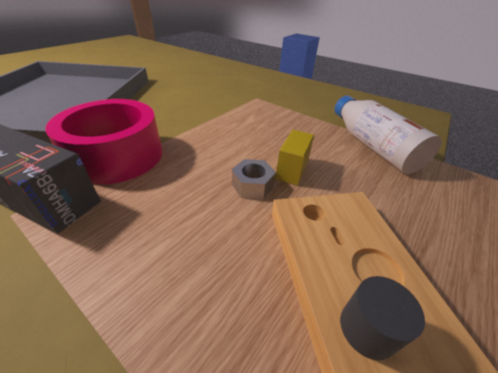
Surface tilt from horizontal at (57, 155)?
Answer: 0 deg
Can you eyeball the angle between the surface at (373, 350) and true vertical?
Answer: 0 deg
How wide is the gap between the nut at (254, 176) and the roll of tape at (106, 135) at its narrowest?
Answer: 9 cm
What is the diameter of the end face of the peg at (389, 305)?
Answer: 3 cm
